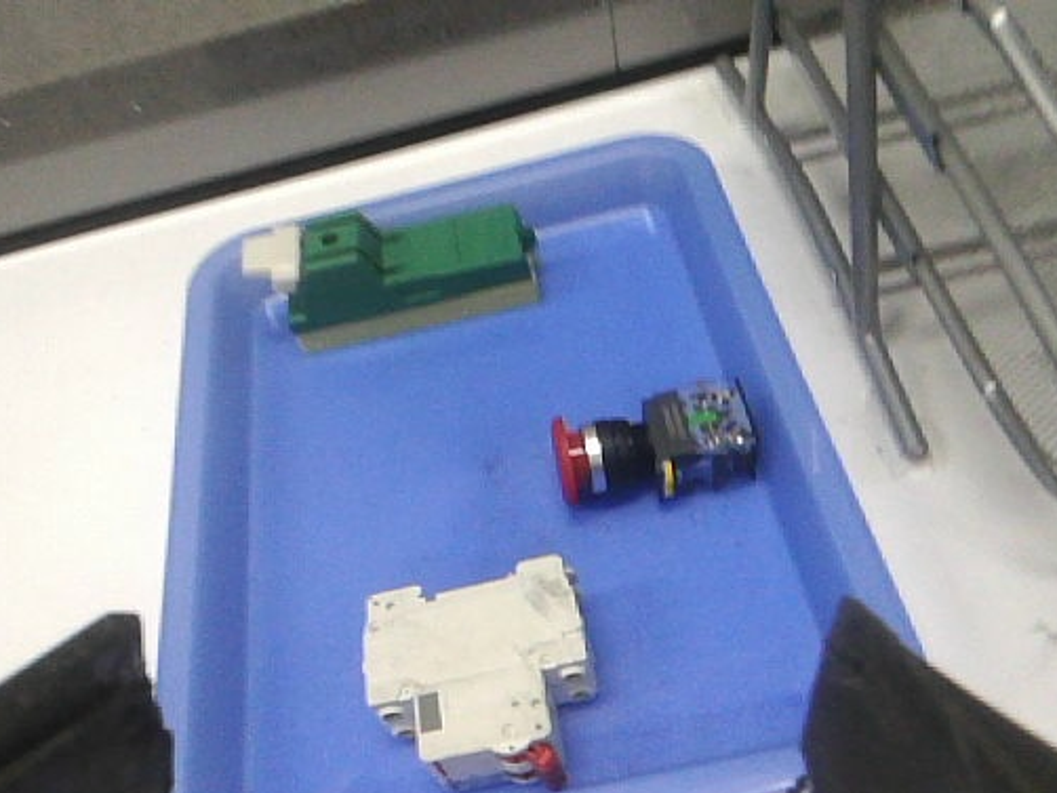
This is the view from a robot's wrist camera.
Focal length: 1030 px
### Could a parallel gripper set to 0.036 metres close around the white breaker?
no

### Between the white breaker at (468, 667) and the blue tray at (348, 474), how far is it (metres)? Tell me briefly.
approx 0.136 metres

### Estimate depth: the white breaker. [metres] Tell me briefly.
About 0.347 metres from the camera.

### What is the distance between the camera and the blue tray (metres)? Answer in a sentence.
The depth is 0.453 metres.

